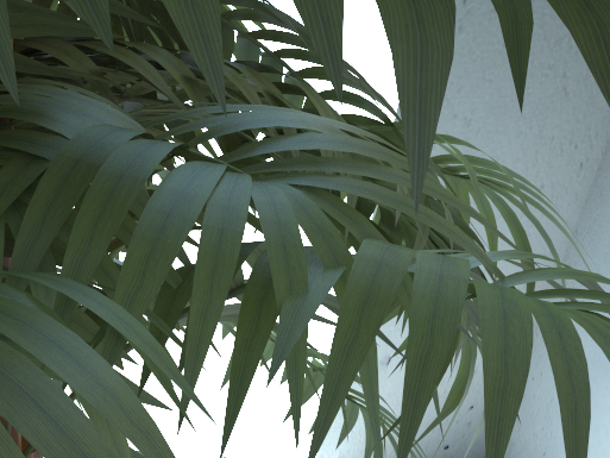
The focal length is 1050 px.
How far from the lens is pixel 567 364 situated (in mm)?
256

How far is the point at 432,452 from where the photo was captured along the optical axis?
2526mm

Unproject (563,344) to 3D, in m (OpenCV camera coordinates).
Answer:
(0.06, 0.03, 0.26)

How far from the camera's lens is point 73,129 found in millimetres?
334

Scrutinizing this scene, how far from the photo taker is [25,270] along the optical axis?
289 mm

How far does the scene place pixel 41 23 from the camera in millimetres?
339

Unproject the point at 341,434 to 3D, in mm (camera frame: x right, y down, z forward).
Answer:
(29, 161, 829)

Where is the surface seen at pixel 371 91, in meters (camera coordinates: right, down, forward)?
(0.04, -0.08, 0.59)

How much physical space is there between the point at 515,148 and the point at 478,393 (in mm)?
695

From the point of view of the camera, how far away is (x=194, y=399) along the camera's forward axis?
0.74 ft

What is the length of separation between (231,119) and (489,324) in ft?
0.46

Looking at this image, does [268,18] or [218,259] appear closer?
[218,259]

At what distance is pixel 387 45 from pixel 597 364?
761mm

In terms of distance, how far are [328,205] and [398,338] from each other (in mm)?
1930

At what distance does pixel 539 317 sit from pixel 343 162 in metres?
0.09

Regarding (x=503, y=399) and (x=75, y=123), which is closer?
(x=503, y=399)

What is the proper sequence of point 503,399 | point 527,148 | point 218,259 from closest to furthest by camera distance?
1. point 503,399
2. point 218,259
3. point 527,148

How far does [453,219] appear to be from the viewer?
0.54 metres

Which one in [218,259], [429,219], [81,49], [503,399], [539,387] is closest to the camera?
[503,399]

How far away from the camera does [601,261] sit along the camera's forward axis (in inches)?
81.0

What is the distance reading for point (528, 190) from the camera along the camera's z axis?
64 centimetres

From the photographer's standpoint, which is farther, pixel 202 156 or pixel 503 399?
pixel 202 156

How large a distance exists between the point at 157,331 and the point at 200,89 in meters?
0.21
